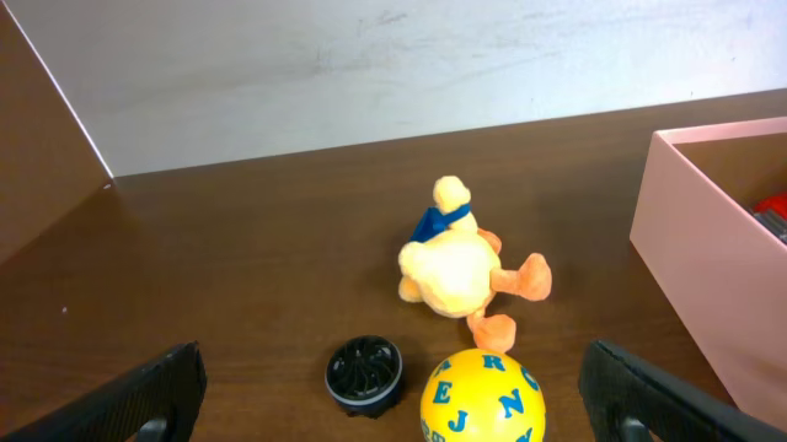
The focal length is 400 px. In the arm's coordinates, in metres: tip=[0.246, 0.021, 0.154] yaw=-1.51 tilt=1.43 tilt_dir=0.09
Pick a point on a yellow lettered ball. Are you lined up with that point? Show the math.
Yellow lettered ball: at (482, 399)
Going straight down, the gripper lands: below the picture
Offset right in the picture ~ 0.029 m
Offset up in the picture ~ 0.059 m
Picture right, in the arm's axes = (cos(yaw), sin(yaw)) = (cos(-1.51), sin(-1.51)) = (0.061, -0.998)
Picture up, in the arm's axes = (-sin(yaw), cos(yaw)) = (0.998, 0.061)
Move = offset right * picture right + offset up * picture up = 0.029 * (0.061, -0.998) + 0.059 * (0.998, 0.061) = (0.061, -0.025) m
New position = tip + move = (0.246, 0.021) + (0.061, -0.025) = (0.307, -0.004) m
Distance to move = sqrt(0.061**2 + (-0.025)**2) = 0.066 m
Lined up (within 0.02 m)? 0.066 >= 0.02, so no
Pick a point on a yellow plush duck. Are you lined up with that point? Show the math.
Yellow plush duck: at (455, 276)
Going straight down, the gripper lands: below the picture
Offset right in the picture ~ 0.025 m
Offset up in the picture ~ 0.154 m
Picture right, in the arm's axes = (cos(yaw), sin(yaw)) = (cos(-1.51), sin(-1.51)) = (0.061, -0.998)
Picture up, in the arm's axes = (-sin(yaw), cos(yaw)) = (0.998, 0.061)
Move = offset right * picture right + offset up * picture up = 0.025 * (0.061, -0.998) + 0.154 * (0.998, 0.061) = (0.155, -0.016) m
New position = tip + move = (0.246, 0.021) + (0.155, -0.016) = (0.401, 0.005) m
Distance to move = sqrt(0.155**2 + (-0.016)**2) = 0.156 m
Lined up (within 0.02 m)? 0.156 >= 0.02, so no
